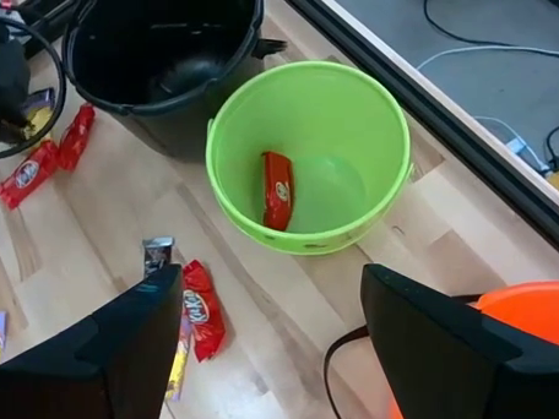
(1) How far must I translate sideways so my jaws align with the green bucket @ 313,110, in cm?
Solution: 5.0 centimetres right
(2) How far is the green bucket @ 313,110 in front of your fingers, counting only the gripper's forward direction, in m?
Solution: 0.272 metres
